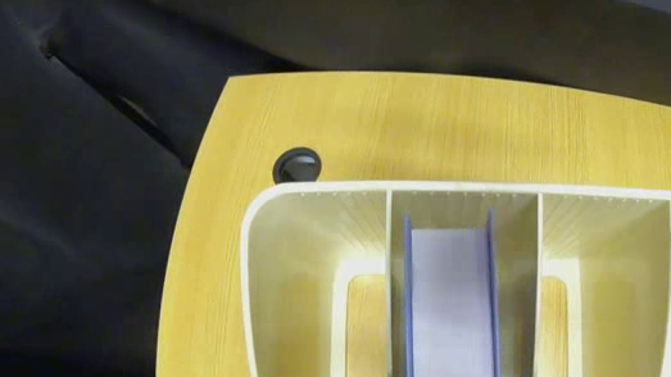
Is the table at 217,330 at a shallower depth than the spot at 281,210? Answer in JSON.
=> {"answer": false}
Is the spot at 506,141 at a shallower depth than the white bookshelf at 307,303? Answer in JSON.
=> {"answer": false}
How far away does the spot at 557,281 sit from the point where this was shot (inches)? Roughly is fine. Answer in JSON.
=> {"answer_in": 13}
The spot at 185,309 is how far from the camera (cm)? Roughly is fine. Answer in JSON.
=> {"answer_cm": 41}
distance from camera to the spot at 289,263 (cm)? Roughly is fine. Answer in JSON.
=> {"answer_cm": 28}
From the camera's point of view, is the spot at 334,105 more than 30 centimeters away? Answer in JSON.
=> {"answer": true}
